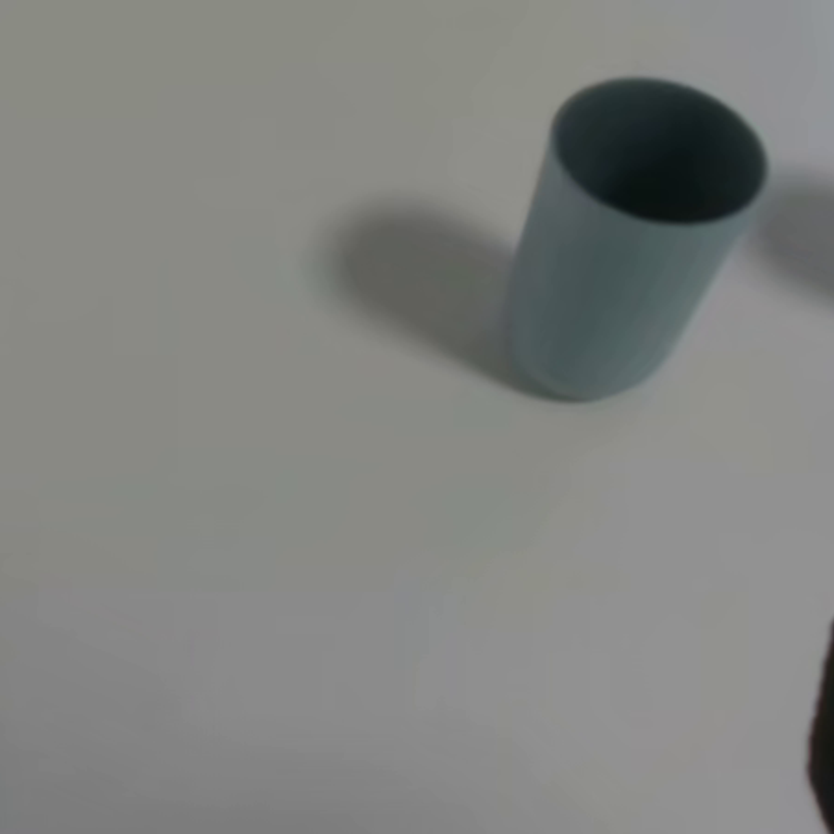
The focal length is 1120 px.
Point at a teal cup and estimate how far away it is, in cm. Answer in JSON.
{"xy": [631, 235], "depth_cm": 32.0}
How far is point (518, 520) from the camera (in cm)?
35.4
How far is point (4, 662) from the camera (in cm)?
31.4
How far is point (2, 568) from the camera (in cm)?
33.3
